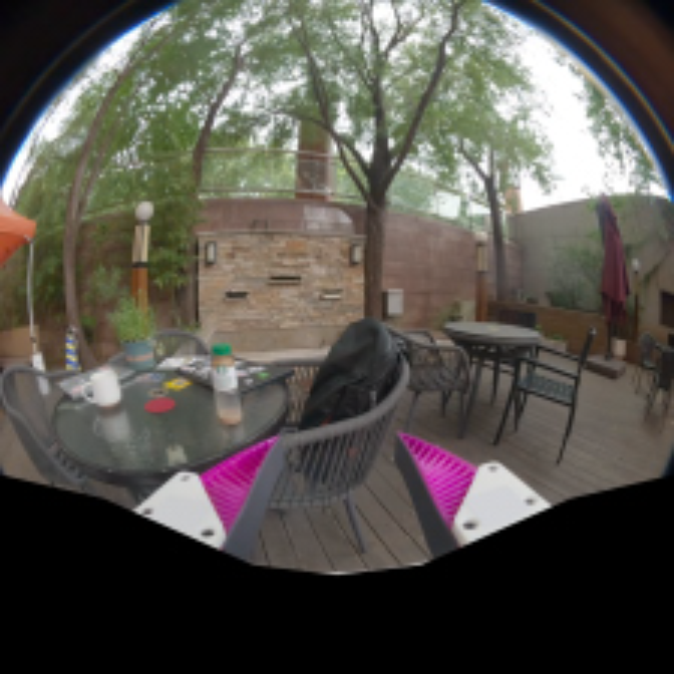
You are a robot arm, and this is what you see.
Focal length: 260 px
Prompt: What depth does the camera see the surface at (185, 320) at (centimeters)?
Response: 314.2 cm

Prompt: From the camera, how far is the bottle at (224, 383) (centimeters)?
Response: 48.9 cm

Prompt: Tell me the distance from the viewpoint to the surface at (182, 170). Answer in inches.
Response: 90.6 in

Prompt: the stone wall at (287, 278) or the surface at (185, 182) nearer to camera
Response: The surface at (185, 182)

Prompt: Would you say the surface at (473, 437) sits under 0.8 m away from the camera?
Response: No

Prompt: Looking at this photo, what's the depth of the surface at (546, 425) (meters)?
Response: 1.581 m

